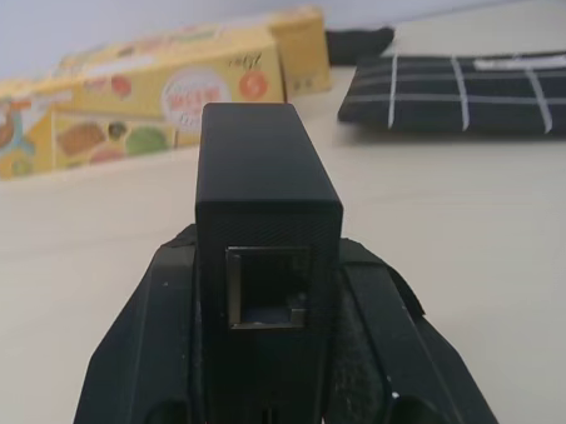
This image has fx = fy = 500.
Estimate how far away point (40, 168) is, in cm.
34.5
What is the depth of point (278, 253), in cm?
6.9
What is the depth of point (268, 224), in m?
0.07
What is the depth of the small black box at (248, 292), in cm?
7.3
